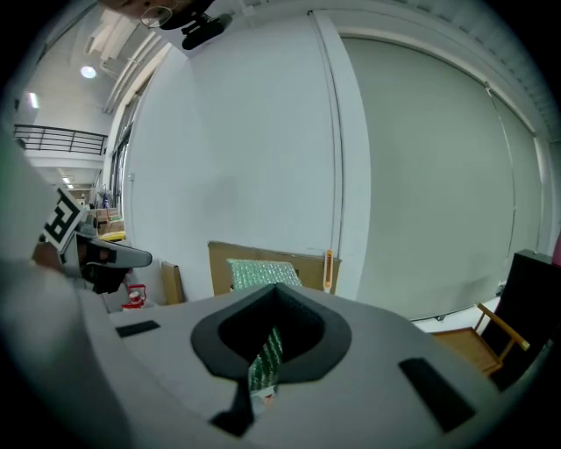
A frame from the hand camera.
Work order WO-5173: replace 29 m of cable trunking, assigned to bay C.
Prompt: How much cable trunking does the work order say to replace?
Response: The work order says to replace 29 m of cable trunking.

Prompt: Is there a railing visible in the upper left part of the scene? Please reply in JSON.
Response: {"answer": "yes"}

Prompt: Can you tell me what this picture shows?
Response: A fisheye view from a gripper shows a pale surface with black parts in front, a white wall and large pale blinds behind, some cardboard and green bubbly wrapping in the middle, and a long indoor space with a railing on the left.

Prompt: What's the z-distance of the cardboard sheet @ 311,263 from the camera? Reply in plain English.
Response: The cardboard sheet @ 311,263 lies at roughly 467 mm from the camera.

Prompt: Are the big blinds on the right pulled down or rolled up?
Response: They are pulled down.

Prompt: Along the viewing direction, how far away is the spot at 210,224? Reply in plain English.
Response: The depth at the spot at 210,224 is 620 mm.

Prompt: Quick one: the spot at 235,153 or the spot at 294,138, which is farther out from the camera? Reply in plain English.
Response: Between the spot at 294,138 and the spot at 235,153, the greater distance from the camera belongs to the spot at 235,153.

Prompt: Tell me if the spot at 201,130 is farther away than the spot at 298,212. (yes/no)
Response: yes

